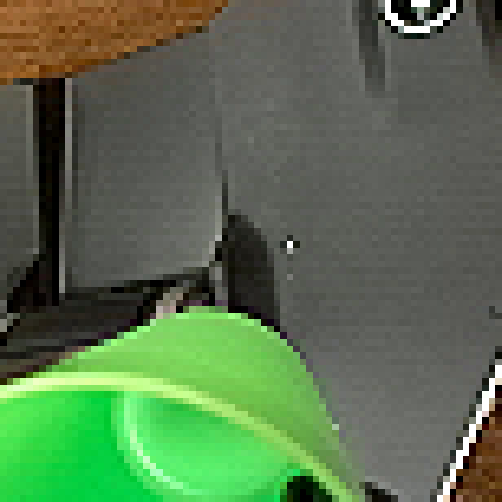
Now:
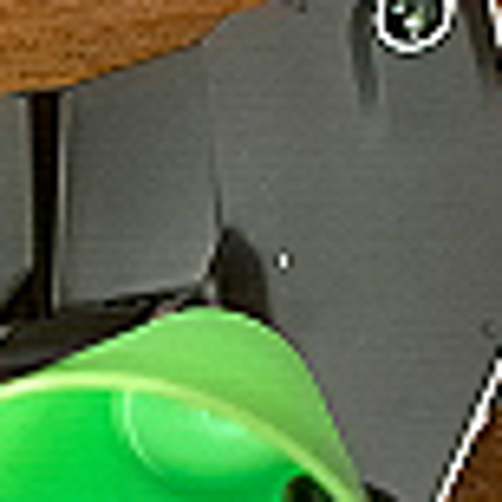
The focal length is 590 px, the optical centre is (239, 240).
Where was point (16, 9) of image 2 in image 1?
out of view
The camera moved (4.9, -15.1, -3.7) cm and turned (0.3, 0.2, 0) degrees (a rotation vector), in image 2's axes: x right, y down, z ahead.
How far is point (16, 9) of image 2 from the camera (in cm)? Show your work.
In image 1: out of view, so can't triangulate
Estimated depth ≈ 70.9 cm
